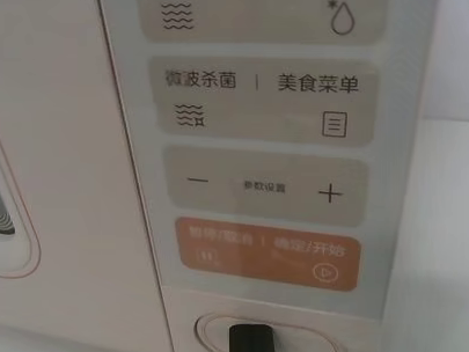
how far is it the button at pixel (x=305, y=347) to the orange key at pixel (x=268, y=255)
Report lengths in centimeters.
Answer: About 5 cm, straight-line.
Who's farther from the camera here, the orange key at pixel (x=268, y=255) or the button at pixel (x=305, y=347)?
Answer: That would be the button.
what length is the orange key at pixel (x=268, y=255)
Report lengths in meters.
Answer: close to 0.06 m
